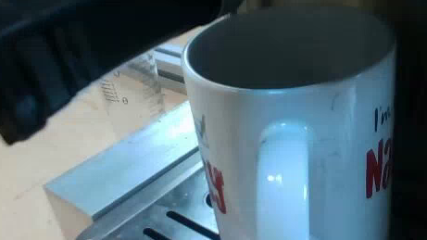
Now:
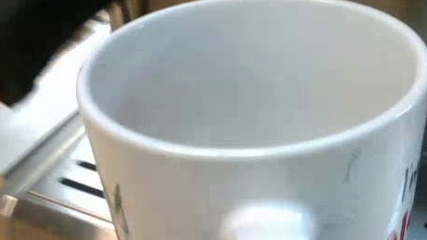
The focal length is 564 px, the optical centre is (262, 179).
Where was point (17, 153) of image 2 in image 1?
[114, 196]
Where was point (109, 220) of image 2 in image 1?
out of view
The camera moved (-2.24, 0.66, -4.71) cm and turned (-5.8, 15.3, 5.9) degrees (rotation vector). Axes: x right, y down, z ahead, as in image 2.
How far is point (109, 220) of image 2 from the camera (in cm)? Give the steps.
Match in image 1: out of view, so can't triangulate
Depth: about 28.8 cm
